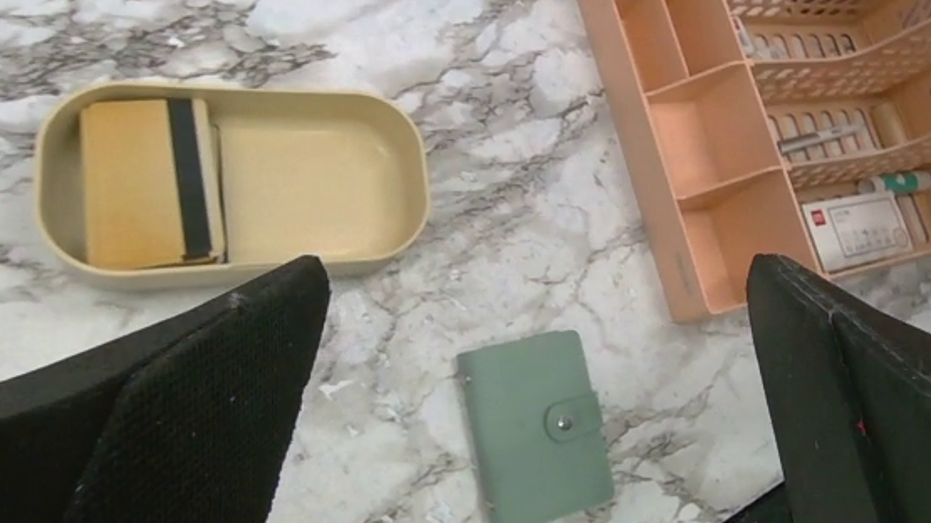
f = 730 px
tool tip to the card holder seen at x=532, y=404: 311 millimetres
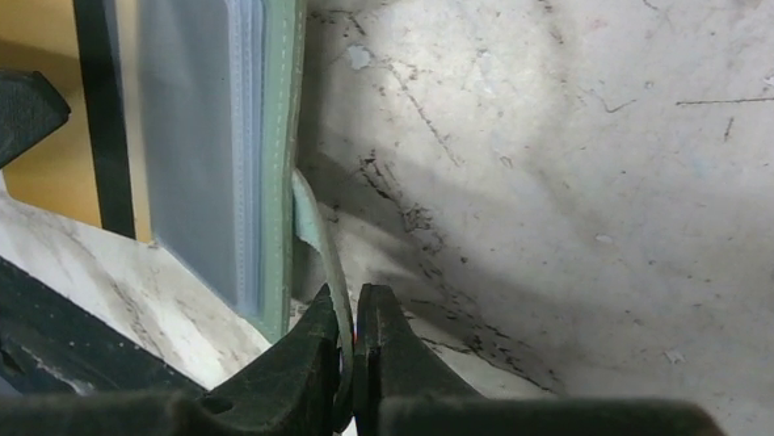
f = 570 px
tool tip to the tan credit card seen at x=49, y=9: 110 millimetres
